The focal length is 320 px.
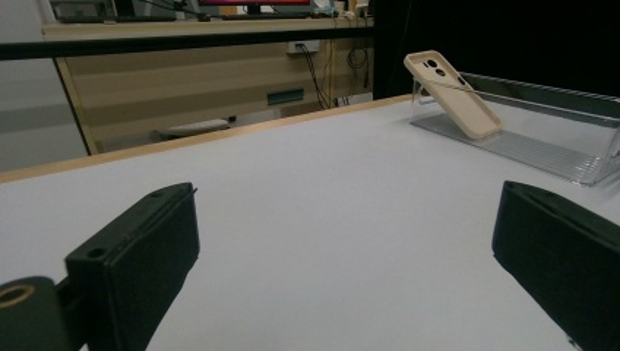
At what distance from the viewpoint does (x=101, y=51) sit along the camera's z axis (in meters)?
0.919

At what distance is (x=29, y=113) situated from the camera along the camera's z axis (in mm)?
1119

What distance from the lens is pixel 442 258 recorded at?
0.237 m

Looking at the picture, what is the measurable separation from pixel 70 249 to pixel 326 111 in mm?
484

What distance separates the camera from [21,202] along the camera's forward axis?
1.025 ft

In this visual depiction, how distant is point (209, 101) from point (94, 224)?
1.279 metres

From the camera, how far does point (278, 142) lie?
44.7cm

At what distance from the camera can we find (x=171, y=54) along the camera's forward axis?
51.15 inches

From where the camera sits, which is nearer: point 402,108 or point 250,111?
point 402,108

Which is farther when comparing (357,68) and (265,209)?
(357,68)

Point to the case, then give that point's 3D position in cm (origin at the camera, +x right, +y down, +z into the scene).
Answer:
[451,92], at (21.0, -12.4, 47.3)

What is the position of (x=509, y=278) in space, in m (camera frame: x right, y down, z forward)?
(0.137, 0.071, 0.217)

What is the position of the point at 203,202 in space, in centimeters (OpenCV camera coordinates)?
(-10.4, 2.6, 31.0)

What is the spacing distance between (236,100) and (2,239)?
4.387 feet

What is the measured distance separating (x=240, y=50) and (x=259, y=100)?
9.99 inches

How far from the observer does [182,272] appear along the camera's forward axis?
8.0 cm

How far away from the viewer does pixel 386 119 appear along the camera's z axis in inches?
21.08

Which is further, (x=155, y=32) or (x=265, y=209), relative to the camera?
(x=155, y=32)
